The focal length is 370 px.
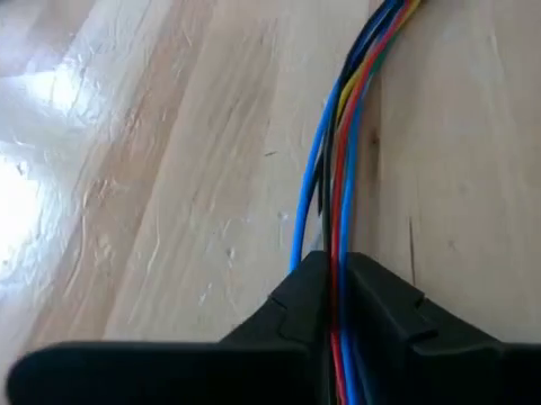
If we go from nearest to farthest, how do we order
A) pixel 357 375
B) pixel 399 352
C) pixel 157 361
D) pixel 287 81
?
pixel 157 361
pixel 399 352
pixel 357 375
pixel 287 81

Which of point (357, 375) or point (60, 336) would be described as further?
point (60, 336)

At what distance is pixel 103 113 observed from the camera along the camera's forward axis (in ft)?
0.588

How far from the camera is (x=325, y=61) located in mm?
152

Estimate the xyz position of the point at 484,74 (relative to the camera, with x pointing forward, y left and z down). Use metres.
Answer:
(0.126, -0.077, -0.046)

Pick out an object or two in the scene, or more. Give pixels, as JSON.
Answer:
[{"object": "cables", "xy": [338, 146]}]

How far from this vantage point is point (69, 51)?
21.8 cm

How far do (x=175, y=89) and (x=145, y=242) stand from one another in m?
0.077

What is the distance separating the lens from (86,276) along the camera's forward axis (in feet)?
0.442

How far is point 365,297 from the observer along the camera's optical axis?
76 millimetres

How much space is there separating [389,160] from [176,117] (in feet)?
0.307

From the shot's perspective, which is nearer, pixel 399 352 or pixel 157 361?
pixel 157 361

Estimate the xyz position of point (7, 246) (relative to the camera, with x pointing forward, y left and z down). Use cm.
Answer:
(15.4, 10.5, 1.8)

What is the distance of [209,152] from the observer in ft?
0.480

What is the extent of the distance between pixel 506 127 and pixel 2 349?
18.5 centimetres

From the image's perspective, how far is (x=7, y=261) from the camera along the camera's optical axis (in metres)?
0.150

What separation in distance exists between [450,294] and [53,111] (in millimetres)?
198

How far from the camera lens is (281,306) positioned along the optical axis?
0.070 metres
